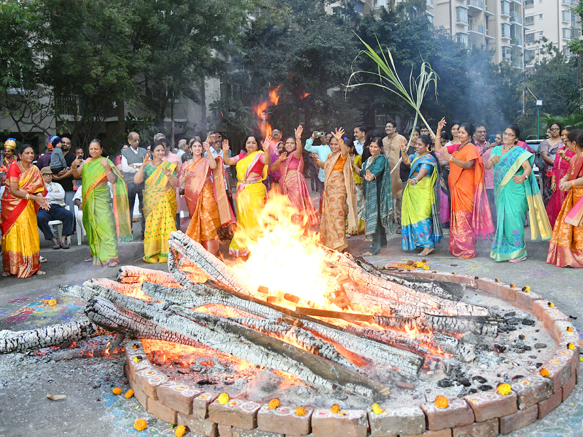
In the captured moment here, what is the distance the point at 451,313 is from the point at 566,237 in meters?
2.92

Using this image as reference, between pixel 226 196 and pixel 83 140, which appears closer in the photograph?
pixel 226 196

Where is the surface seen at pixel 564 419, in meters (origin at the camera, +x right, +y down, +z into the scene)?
(1.55, 1.14, 2.82)

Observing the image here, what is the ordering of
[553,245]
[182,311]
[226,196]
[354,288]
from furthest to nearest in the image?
[226,196] > [553,245] > [354,288] > [182,311]

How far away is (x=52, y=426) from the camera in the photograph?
302 cm

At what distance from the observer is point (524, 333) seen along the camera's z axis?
4.01m

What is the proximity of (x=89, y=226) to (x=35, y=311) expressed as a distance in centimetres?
232

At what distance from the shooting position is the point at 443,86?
2567cm

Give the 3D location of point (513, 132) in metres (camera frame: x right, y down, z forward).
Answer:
(3.01, -1.16, 6.77)

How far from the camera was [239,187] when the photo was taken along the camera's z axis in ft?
24.8

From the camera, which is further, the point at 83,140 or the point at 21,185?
the point at 83,140

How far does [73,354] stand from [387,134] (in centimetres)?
723

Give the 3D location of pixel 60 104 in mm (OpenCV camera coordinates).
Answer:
(-7535, -3732, 16281)

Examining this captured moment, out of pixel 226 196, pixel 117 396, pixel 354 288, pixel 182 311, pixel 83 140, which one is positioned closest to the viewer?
pixel 117 396

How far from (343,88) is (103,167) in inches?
680

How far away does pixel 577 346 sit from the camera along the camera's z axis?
3377 mm

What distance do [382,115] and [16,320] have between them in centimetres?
2788

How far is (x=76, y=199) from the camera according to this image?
384 inches

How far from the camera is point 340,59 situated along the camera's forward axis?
2086cm

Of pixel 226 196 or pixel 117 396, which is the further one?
pixel 226 196

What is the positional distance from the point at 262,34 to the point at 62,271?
16.2m

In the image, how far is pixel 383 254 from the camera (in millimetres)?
7664

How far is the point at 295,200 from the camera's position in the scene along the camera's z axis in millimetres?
8102
